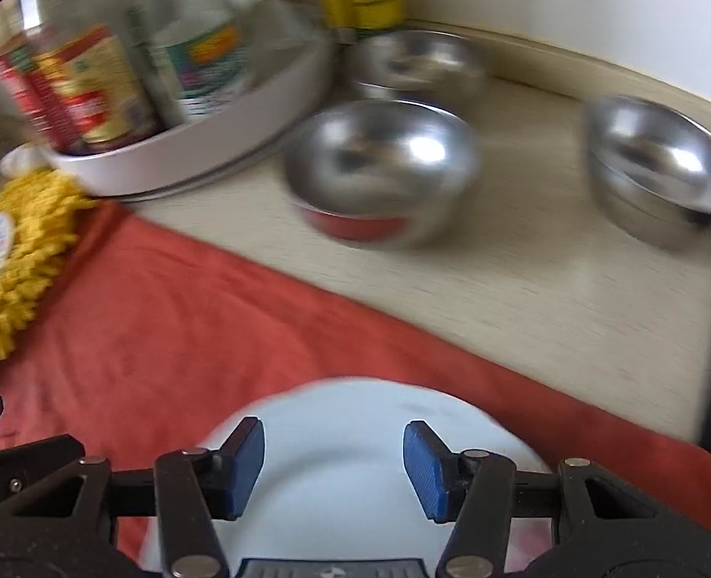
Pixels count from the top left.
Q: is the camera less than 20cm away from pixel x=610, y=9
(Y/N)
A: N.
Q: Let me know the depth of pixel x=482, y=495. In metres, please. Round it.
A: 0.08m.
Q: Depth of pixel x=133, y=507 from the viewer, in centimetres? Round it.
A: 8cm.
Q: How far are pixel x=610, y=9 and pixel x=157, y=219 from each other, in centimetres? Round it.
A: 40cm.
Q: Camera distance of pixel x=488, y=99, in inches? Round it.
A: 15in.
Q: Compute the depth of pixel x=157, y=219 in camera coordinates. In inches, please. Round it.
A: 13in.
